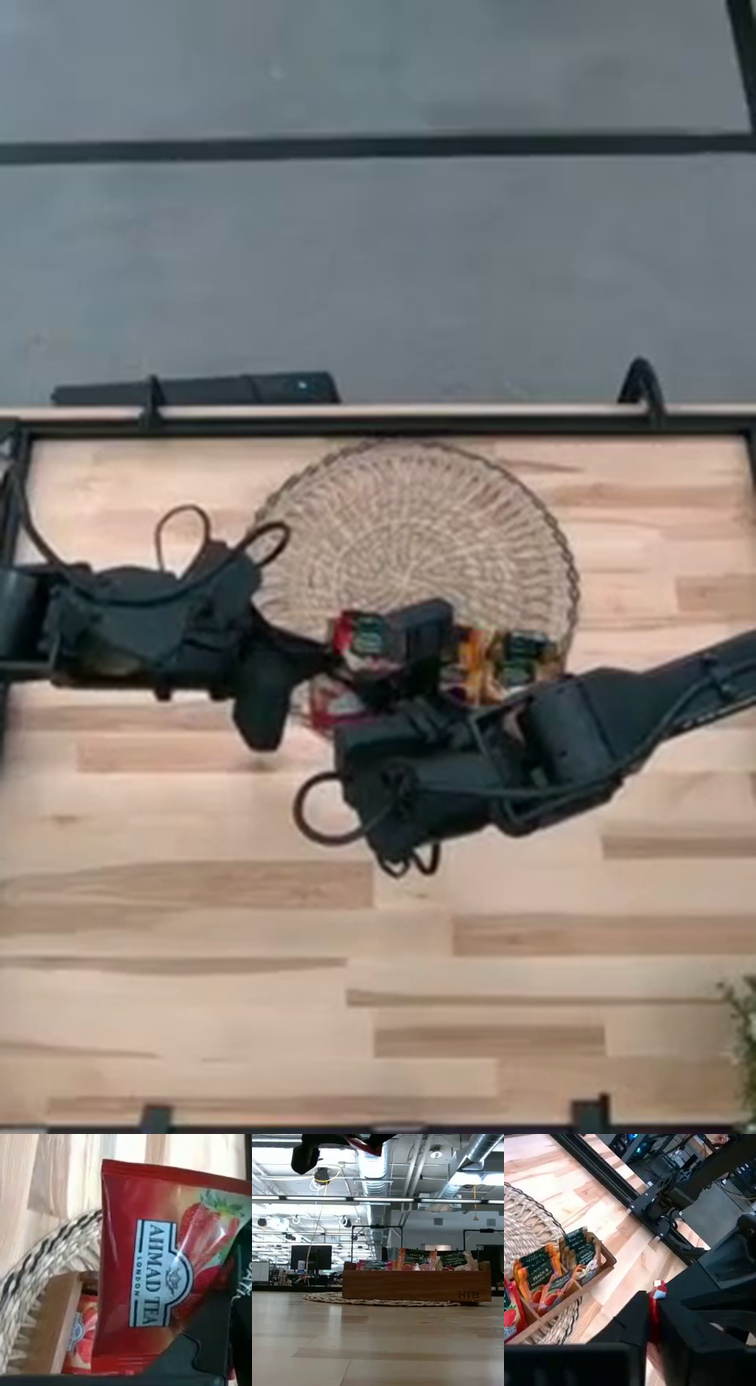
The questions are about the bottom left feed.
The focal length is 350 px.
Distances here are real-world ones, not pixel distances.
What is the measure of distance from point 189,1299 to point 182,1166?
0.407m

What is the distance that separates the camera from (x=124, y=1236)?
0.322 feet

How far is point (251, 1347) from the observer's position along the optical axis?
7.4cm

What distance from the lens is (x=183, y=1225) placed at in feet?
0.318

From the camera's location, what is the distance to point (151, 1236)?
0.098 metres

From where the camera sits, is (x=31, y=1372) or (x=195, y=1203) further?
(x=31, y=1372)

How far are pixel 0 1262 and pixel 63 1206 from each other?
0.081 metres

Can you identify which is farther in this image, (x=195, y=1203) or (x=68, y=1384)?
(x=195, y=1203)

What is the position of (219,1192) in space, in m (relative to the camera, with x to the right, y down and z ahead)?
(0.027, -0.019, 0.096)

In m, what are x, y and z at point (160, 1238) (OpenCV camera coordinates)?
(0.010, -0.006, 0.098)

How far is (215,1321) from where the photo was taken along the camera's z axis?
8.0 cm

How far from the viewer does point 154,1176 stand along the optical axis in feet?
0.316

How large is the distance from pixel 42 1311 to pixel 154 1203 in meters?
0.247

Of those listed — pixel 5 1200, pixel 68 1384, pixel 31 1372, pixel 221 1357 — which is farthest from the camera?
pixel 5 1200

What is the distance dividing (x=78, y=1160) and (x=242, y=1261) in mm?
309

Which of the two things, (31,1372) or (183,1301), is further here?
(31,1372)

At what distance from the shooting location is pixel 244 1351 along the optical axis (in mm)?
81

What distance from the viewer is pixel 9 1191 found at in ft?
1.082

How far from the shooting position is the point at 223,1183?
96 mm

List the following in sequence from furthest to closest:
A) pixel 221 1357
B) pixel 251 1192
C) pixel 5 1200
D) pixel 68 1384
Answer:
pixel 5 1200, pixel 251 1192, pixel 221 1357, pixel 68 1384

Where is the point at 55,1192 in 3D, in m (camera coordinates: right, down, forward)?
(-0.067, -0.067, 0.356)

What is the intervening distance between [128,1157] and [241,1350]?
0.367m

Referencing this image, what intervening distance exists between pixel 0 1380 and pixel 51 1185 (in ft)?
1.087
